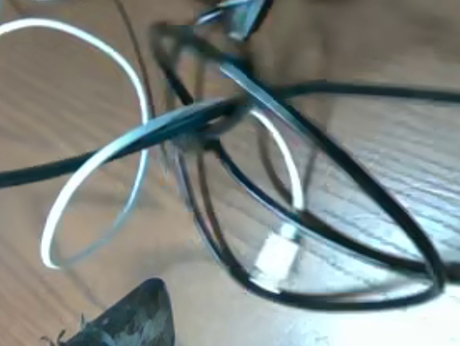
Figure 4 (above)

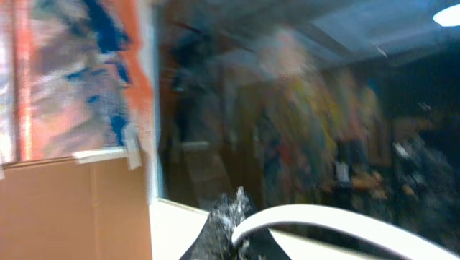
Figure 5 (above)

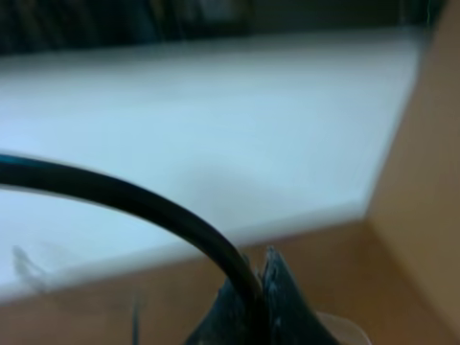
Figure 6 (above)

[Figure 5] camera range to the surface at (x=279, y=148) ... 75cm.
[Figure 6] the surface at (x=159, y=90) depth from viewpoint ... 44cm.
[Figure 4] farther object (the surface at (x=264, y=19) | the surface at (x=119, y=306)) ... The surface at (x=264, y=19).
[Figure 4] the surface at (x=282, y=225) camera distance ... 24cm.
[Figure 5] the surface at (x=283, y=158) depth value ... 74cm.
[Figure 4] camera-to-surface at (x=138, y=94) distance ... 29cm.
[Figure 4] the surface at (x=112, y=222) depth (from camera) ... 31cm.
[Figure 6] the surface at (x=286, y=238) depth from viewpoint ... 70cm.
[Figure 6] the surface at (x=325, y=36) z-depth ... 46cm.
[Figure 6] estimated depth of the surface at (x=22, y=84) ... 40cm.
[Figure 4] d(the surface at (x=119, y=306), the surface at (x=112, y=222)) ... 22cm.
